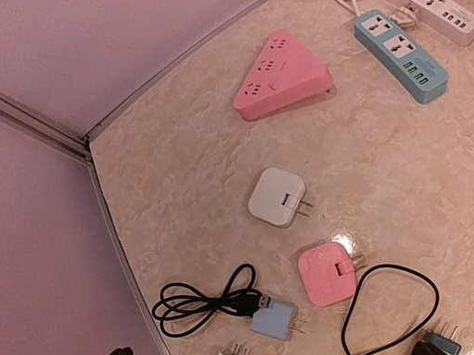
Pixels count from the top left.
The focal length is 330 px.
Would shoving the pink charger at x=327, y=269 rightward bring it closer to the middle of the picture?
a) no
b) yes

a

Measuring in pixels up from the bottom edge of the photo, is the pink charger at x=327, y=269 at a lesser height than the white charger at x=277, y=196?
a) yes
b) no

a

